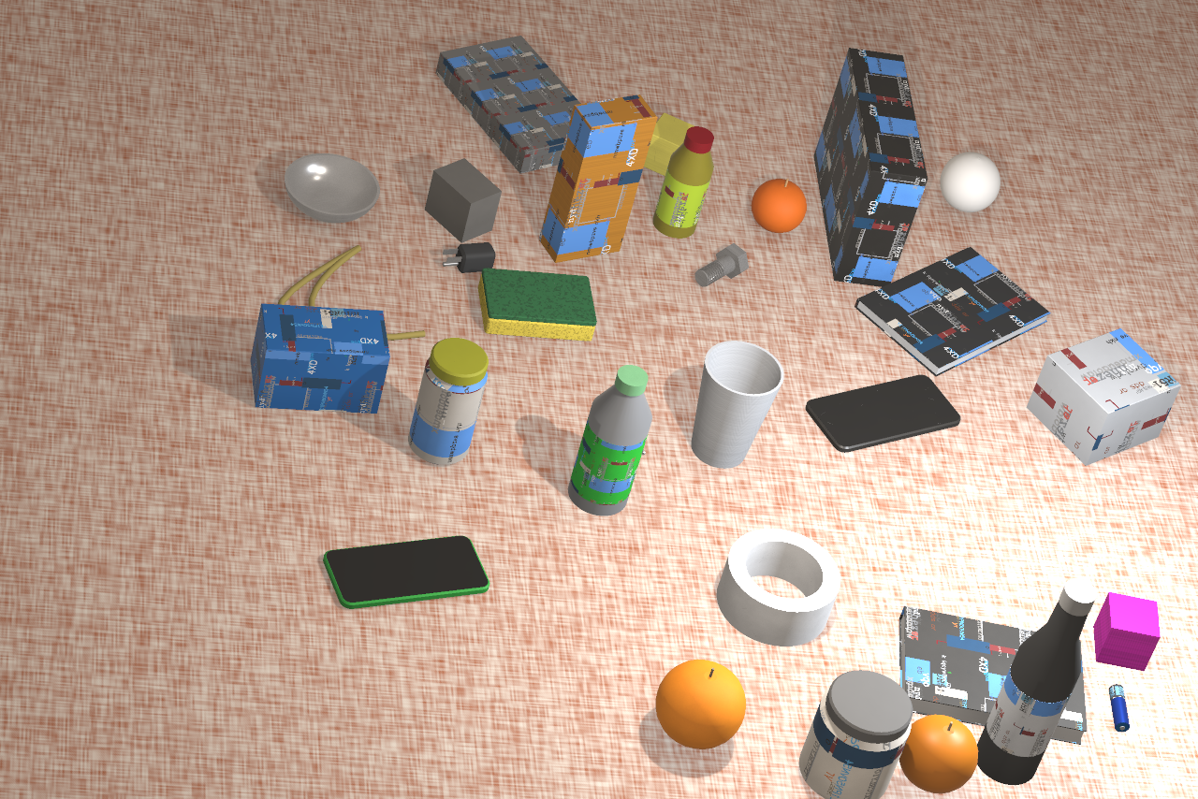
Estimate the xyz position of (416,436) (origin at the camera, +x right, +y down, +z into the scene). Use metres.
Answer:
(-0.177, 0.036, 3.223)

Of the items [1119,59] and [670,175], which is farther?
[1119,59]

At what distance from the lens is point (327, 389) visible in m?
3.24

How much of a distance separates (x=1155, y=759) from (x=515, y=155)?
975 mm

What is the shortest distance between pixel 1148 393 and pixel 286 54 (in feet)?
3.33

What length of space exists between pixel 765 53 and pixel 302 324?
0.86m

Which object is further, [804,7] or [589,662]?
[804,7]

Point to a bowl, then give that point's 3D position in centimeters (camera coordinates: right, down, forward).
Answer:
[331, 187], at (-28.2, -22.4, 351.1)

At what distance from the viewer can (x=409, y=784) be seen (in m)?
2.93

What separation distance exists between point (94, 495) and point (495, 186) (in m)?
0.61

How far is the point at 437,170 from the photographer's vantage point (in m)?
3.49

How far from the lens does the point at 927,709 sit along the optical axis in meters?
3.13

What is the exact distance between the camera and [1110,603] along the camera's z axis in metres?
3.23

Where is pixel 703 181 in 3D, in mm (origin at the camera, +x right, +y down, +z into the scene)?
(111, -232, 3531)

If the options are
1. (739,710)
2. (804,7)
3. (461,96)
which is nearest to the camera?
(739,710)

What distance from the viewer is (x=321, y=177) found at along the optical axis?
3.51 meters

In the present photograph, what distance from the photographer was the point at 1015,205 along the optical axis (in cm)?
375.3

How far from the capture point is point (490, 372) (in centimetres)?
335.5
